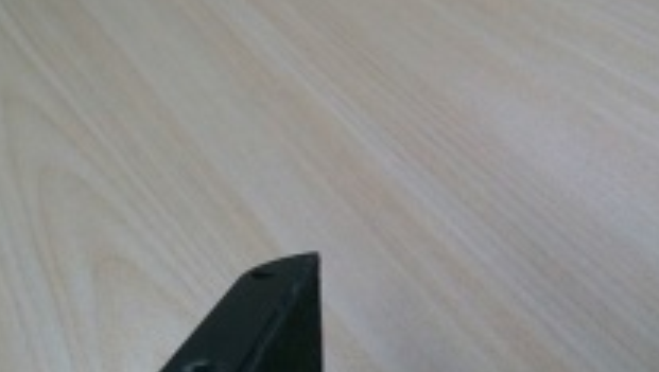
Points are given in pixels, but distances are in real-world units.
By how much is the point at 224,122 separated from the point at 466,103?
0.068 metres

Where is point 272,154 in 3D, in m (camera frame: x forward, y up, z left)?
(0.188, 0.008, 0.014)

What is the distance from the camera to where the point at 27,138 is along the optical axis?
223 millimetres

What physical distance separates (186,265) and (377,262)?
0.048 m

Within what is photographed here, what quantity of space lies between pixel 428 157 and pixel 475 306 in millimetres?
44

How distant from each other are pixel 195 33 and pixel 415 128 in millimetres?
88

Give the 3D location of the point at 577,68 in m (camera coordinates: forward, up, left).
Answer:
(0.174, 0.031, -0.064)

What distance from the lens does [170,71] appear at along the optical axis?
22.3 cm

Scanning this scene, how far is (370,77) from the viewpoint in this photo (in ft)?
0.640

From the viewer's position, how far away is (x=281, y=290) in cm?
8.8

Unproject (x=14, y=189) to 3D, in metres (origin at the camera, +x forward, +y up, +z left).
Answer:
(0.210, -0.002, 0.086)

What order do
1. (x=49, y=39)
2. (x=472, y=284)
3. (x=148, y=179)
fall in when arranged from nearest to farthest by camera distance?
(x=472, y=284) < (x=148, y=179) < (x=49, y=39)

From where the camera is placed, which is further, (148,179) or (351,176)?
(148,179)

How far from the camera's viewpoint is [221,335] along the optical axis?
78 mm

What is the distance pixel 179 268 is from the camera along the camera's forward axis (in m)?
0.174

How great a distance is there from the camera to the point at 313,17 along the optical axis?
21.9cm

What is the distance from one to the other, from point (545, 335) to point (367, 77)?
0.301 ft

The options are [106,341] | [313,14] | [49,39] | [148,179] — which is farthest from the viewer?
[49,39]

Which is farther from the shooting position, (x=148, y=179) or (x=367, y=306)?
(x=148, y=179)

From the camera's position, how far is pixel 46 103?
231mm

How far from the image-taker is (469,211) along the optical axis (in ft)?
0.518

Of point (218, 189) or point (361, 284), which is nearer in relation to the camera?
point (361, 284)

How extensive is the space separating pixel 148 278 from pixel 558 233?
0.323 feet
